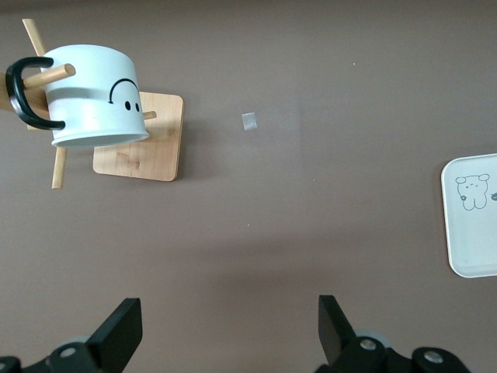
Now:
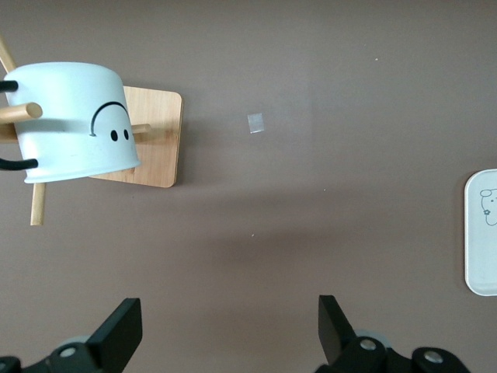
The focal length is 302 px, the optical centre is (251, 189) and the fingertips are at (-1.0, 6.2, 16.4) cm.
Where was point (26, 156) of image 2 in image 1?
[55, 119]
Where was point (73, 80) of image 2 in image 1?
[97, 57]
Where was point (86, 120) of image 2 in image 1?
[106, 90]
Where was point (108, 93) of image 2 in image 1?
[124, 72]
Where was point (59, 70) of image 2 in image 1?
[86, 49]
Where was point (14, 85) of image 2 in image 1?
[50, 61]
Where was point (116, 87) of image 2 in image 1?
[130, 68]
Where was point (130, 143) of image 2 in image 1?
[140, 115]
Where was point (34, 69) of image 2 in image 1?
[66, 49]
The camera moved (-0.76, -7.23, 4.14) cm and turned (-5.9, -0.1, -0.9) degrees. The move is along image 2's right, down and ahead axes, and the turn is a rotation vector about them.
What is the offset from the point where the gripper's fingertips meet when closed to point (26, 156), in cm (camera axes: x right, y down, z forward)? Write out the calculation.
Same point in image 1: (55, 119)
Lens distortion: small
With the camera's turn undone = (55, 119) rotated by (5.9, 0.1, 0.9) degrees = (51, 82)
Parallax in y = 82 - 156 = -74 px
Pixels from centre = 82 - 189 = -107 px
Depth = (focal length · move down - pixels from centre · move ahead) / parallax = (302 · (-7.23) - (-107) · 4.14) / (-74) = (-2183.46 - (-442.98)) / (-74) = -1740.48 / (-74) = 23.5 cm
Right of the camera ≈ -17.7 cm
Down from the camera ≈ -2.6 cm
From the fingertips = (right, down, depth) - fingertips = (-17.7, -2.6, 23.5) - (-1.0, 6.2, 16.4) = (-16.7, -8.8, 7.1) cm
If I closed now, would that point be between the fingertips? no
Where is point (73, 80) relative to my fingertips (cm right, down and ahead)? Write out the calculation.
Same point in image 1: (97, 57)
Lens distortion: small
With the camera's turn undone = (97, 57) rotated by (5.9, 0.1, 0.9) degrees = (92, 16)
Parallax in y = 16 - 80 = -64 px
Pixels from centre = 16 - 189 = -173 px
Depth = (focal length · move down - pixels from centre · move ahead) / parallax = (302 · (-7.23) - (-173) · 4.14) / (-64) = (-2183.46 - (-716.22)) / (-64) = -1467.24 / (-64) = 22.9 cm
Right of the camera ≈ -13.7 cm
Down from the camera ≈ -8.4 cm
From the fingertips = (right, down, depth) - fingertips = (-13.7, -8.4, 22.9) - (-1.0, 6.2, 16.4) = (-12.7, -14.6, 6.5) cm
If I closed now, would that point be between the fingertips? no
